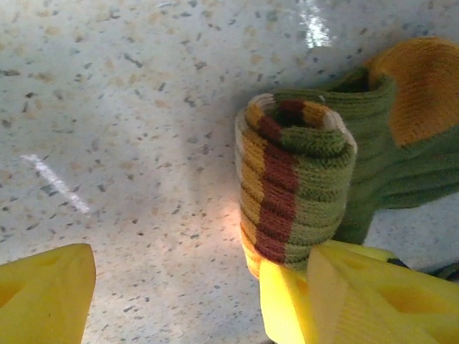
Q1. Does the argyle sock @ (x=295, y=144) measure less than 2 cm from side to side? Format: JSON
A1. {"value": false}

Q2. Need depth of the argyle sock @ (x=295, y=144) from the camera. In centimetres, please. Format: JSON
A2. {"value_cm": 10.0}

